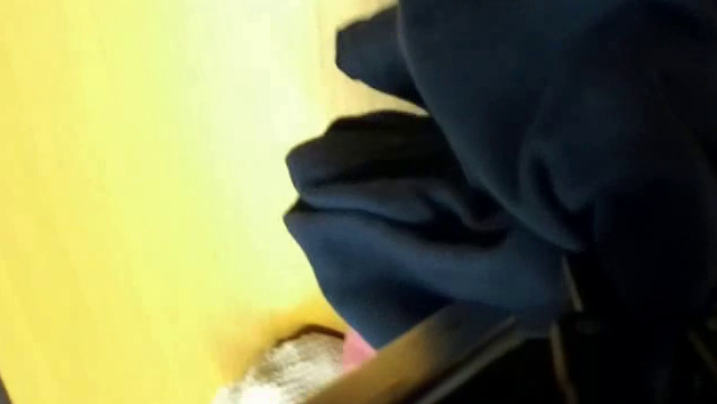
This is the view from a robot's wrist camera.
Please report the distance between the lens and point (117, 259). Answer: 20.1 in.
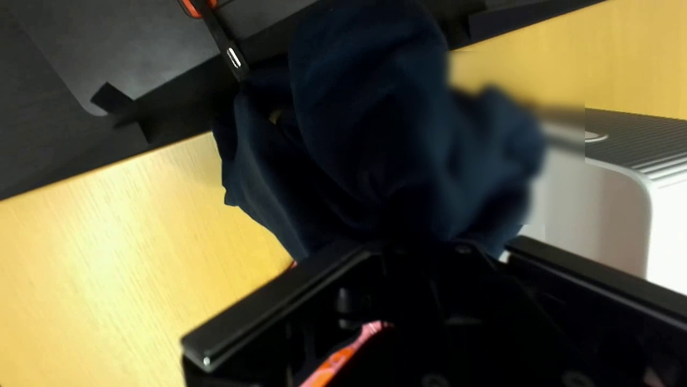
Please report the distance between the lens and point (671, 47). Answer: 22.3 in.
